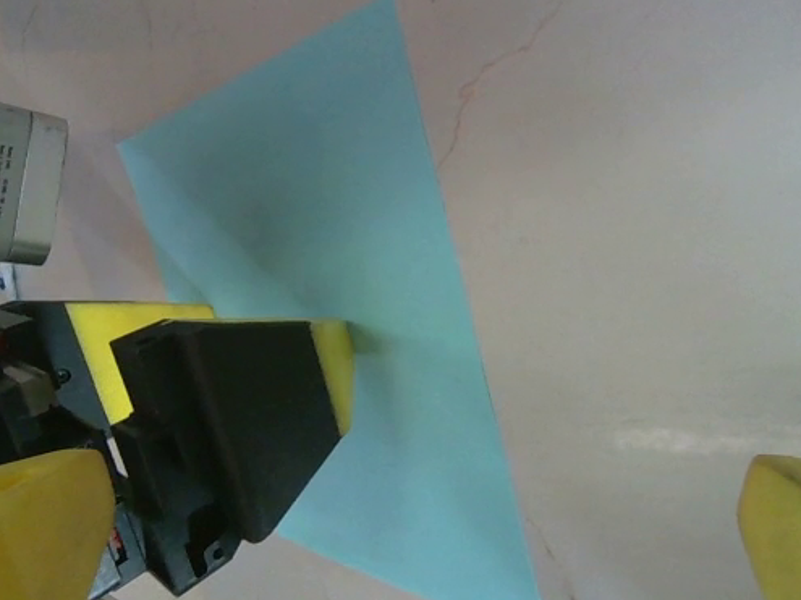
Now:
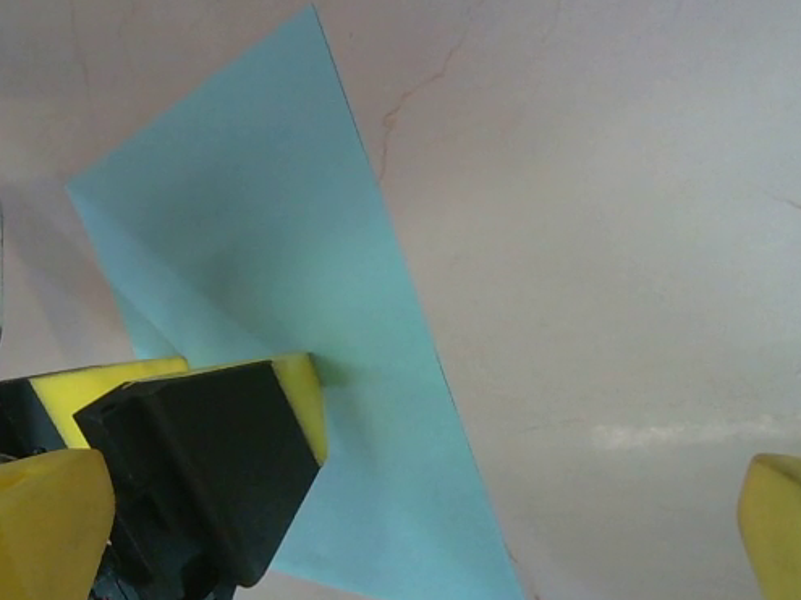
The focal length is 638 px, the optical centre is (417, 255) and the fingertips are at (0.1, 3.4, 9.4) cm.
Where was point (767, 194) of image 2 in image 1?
out of view
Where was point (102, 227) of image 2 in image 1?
[150, 183]
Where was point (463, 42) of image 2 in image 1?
[557, 13]
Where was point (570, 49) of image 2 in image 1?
[679, 25]
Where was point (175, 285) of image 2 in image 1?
[217, 242]
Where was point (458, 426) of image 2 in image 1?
[495, 411]
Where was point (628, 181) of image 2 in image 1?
[729, 173]
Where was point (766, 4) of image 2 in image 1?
out of view
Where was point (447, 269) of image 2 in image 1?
[505, 250]
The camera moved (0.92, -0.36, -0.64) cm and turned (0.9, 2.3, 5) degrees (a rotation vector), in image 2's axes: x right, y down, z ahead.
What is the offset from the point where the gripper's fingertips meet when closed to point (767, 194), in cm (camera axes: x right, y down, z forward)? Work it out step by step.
In image 1: out of view, so can't triangulate
Depth by eye: about 11.2 cm
Right of the camera = (x - centre x) * depth / focal length = (767 - 417) * 11.2 / 638 = 6.1 cm
Down from the camera = (y - centre y) * depth / focal length = (194 - 255) * 11.2 / 638 = -1.1 cm
From the fingertips = (right, down, depth) - fingertips = (6.1, -1.1, 11.2) - (0.1, 3.4, 9.4) = (6.0, -4.5, 1.8) cm
Between the fingers? no
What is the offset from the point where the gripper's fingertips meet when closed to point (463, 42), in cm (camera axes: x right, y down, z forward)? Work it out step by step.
In image 1: (557, 13)
Lens distortion: small
Corrected for the turn = (557, 13) rotated by (-0.9, -2.3, -5) degrees = (509, 16)
Parallax in x = 509 - 463 = 46 px
Pixels from centre = 509 - 417 = 92 px
Depth = (focal length * move right - pixels from centre * move ahead) / parallax = (638 * 0.92 - 92 * (-0.64)) / 46 = (586.96 - (-58.88)) / 46 = 645.84 / 46 = 14.0 cm
Right of the camera = (x - centre x) * depth / focal length = (463 - 417) * 14.0 / 638 = 1.0 cm
Down from the camera = (y - centre y) * depth / focal length = (42 - 255) * 14.0 / 638 = -4.7 cm
From the fingertips = (right, down, depth) - fingertips = (1.0, -4.7, 14.0) - (0.1, 3.4, 9.4) = (0.9, -8.1, 4.6) cm
Between the fingers? no
